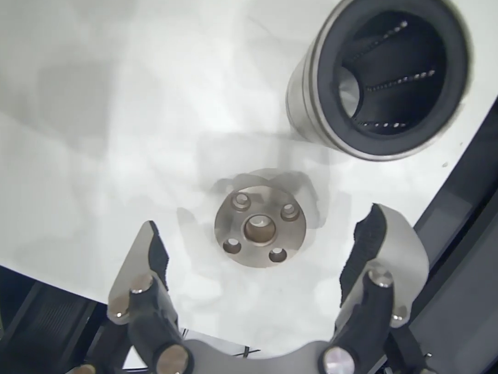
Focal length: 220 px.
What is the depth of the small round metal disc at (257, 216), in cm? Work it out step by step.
Real span: about 5.1 cm
Edges: (250, 186), (270, 267)
Span in pixels = sqrt((270 - 250)^2 + (267 - 186)^2) = 83 px
Distance from the camera = focal length * real span / span in pixels = 220 * 5.1 / 83 = 13.5 cm
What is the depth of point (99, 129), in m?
0.136
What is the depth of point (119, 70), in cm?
12.3
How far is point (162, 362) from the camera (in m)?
0.056
